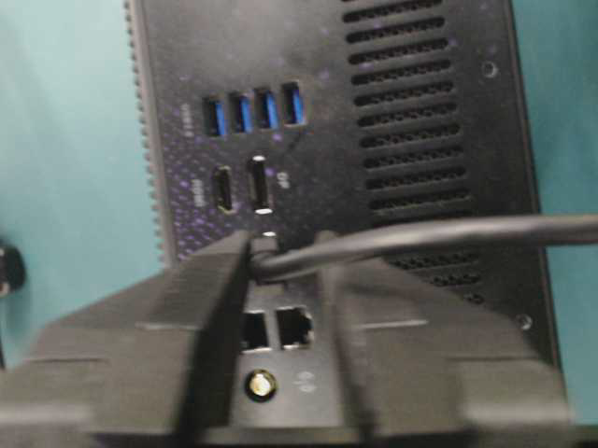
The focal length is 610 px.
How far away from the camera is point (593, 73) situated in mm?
346

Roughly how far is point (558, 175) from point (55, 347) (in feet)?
1.07

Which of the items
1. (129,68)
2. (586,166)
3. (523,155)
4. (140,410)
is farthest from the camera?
(129,68)

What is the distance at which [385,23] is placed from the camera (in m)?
0.18

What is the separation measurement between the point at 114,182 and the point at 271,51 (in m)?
0.23

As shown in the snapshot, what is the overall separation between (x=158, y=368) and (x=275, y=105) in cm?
11.9

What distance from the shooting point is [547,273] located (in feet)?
0.57

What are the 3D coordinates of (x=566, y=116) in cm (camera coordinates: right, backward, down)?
(15.6, -34.9, -6.8)

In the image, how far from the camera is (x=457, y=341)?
8.7 centimetres

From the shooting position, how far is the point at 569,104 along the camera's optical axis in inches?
13.72

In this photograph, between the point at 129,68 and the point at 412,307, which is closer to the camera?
the point at 412,307

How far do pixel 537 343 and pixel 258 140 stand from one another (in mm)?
102

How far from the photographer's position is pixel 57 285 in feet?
1.34

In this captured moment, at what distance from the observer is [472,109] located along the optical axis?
0.17 meters

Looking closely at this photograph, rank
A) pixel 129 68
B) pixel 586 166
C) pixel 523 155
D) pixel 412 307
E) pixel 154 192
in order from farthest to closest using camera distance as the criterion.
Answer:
pixel 129 68 > pixel 586 166 > pixel 154 192 > pixel 523 155 > pixel 412 307

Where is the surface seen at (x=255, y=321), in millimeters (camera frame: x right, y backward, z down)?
(-13, -193, 28)

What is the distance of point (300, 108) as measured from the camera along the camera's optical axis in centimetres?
18.7

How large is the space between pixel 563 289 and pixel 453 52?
0.750ft

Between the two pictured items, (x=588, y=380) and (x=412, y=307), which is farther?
(x=588, y=380)

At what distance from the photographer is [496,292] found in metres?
0.18

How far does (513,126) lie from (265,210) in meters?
0.08

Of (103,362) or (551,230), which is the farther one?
(551,230)

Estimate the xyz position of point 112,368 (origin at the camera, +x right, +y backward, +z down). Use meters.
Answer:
(-0.025, -0.082, 0.018)
